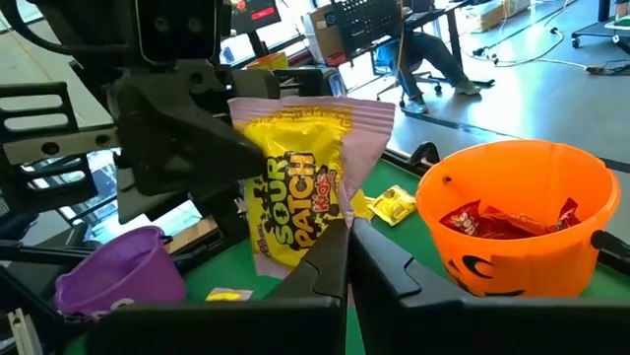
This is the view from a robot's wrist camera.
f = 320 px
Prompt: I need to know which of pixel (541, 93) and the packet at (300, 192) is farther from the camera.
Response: The more distant is pixel (541, 93).

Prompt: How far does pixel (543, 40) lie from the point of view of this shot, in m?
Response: 3.369 meters or so.

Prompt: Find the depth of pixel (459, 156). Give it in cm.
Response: Approximately 40.3 centimeters.

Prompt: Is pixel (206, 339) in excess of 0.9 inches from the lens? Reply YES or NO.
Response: YES

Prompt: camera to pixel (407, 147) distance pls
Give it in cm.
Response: Roughly 255.6 centimeters from the viewpoint.

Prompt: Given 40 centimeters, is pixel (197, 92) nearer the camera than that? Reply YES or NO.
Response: YES

